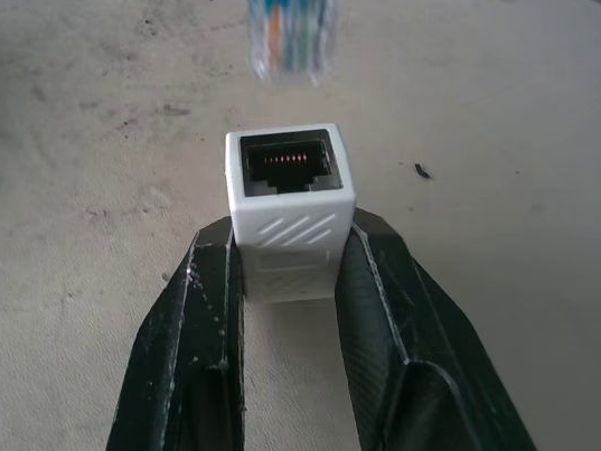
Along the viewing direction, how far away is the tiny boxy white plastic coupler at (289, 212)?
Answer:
7.6 cm
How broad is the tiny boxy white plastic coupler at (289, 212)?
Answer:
2.1 cm
